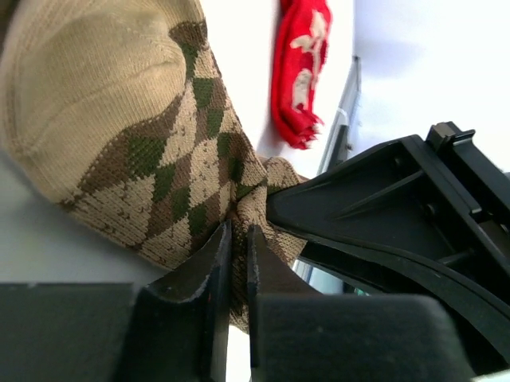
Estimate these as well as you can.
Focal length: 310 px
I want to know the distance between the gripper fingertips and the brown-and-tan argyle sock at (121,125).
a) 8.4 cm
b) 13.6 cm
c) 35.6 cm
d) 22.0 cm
a
